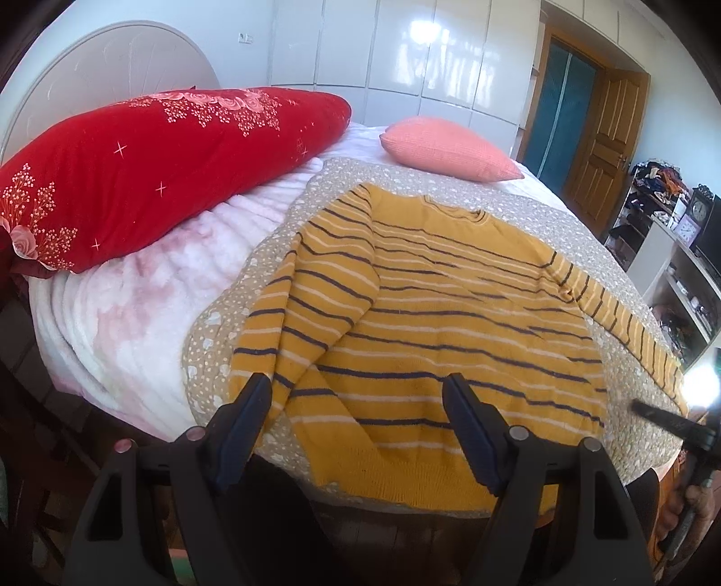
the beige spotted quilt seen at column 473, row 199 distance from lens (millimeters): 591
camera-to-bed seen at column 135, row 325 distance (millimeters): 232
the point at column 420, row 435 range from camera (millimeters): 197
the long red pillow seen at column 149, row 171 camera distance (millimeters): 275
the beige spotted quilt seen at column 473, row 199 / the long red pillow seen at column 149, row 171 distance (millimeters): 655
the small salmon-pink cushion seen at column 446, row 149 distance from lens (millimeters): 632
